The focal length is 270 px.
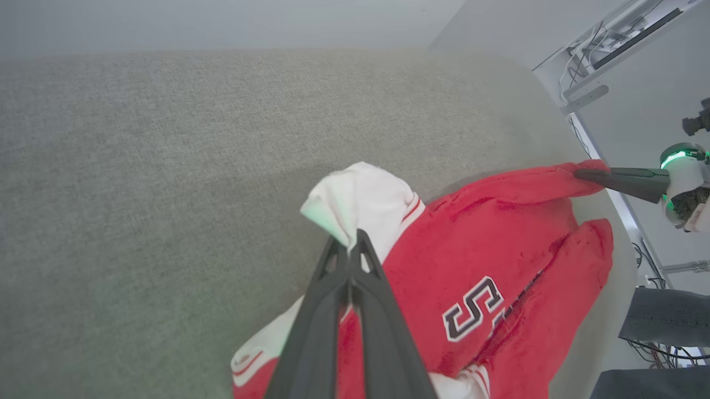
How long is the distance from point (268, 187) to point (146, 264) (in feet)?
0.277

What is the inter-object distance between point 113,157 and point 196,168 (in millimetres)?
46

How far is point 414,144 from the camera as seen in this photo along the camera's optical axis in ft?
0.880

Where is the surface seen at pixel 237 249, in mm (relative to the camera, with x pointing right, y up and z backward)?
(-74, -24, -167)

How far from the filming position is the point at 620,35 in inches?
70.43

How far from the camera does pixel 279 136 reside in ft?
0.686

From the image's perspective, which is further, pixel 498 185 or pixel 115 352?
pixel 498 185

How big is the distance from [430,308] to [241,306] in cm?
13.7

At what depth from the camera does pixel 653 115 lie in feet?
3.559

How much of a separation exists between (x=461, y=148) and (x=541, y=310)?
18.2 centimetres

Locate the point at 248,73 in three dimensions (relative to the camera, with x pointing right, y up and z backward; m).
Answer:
(-0.090, 0.114, -0.221)

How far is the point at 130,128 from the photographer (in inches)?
6.56

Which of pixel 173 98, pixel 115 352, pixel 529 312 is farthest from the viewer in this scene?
pixel 529 312

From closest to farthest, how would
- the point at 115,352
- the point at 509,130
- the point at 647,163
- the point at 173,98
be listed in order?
the point at 115,352 < the point at 173,98 < the point at 509,130 < the point at 647,163

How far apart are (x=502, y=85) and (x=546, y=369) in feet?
1.292

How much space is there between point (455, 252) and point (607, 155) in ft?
4.990

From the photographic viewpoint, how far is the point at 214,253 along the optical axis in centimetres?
16.1

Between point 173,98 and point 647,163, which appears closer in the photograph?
point 173,98

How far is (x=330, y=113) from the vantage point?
0.789ft

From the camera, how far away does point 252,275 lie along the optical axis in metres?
0.166

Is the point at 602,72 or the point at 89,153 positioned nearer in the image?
the point at 89,153

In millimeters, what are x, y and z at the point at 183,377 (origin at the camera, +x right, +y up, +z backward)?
(-90, -87, -136)

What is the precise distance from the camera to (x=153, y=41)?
0.340 meters
